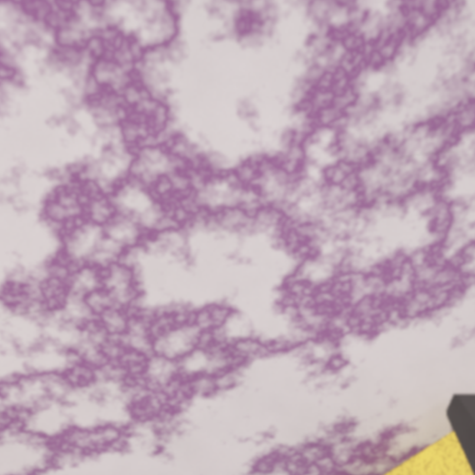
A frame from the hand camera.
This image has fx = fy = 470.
Q1. Can you confirm the jaws are lined up with the spot at column 231, row 362 to within 5 centimeters?
A1. no

Q2. How far forward until the jaws are level with the spot at column 231, row 362? [cm]
A2. approx. 10.3 centimeters

